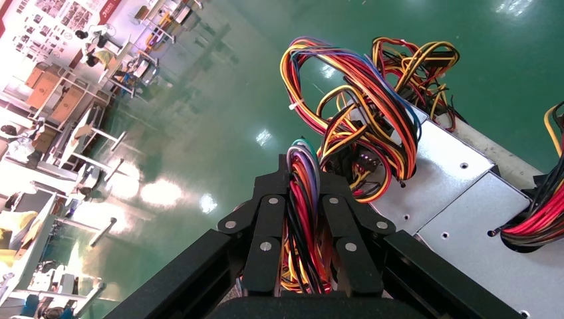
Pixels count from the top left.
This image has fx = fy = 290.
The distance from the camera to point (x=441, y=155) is 23 cm.
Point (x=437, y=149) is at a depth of 23 cm.
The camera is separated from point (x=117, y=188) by 404 cm.
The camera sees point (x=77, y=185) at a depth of 449 cm.
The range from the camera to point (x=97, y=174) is 470 cm.
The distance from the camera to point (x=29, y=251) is 264 cm.
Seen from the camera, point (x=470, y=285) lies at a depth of 8 cm.
